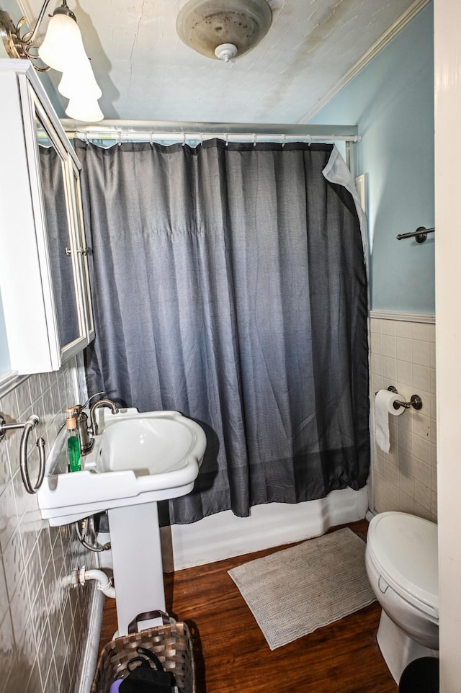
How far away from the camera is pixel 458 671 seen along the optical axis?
612 mm

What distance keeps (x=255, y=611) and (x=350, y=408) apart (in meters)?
1.03

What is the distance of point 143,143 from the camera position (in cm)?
162

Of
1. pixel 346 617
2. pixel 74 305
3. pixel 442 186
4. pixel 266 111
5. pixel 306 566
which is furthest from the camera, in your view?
pixel 266 111

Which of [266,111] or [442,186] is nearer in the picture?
[442,186]

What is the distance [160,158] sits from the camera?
5.40 feet

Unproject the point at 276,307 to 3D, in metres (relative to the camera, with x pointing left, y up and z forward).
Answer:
(-0.22, 0.19, 1.79)

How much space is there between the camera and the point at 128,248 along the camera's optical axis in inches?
65.2

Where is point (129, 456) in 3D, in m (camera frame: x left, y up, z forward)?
(0.39, -0.43, 1.45)

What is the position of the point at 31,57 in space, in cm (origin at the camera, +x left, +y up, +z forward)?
(61, 88, 113)

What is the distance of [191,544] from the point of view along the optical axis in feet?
6.12

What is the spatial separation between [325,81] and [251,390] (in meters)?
1.59

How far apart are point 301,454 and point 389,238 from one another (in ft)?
3.77

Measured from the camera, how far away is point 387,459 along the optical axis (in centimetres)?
187

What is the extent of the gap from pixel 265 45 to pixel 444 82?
134 centimetres

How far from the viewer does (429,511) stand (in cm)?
158

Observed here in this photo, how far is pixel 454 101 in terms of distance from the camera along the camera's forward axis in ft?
1.75

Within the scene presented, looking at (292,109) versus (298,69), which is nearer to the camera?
(298,69)

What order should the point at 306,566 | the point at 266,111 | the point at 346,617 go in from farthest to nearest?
the point at 266,111, the point at 306,566, the point at 346,617

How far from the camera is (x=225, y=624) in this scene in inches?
60.2

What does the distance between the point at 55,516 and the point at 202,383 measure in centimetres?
89

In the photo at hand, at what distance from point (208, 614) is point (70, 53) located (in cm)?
204
